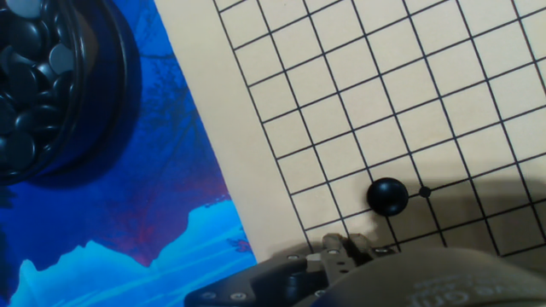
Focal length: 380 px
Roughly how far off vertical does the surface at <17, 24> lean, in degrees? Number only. 75
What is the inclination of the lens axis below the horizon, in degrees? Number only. 75
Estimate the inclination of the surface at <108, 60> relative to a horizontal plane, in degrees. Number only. 88
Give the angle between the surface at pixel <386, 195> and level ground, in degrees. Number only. 2
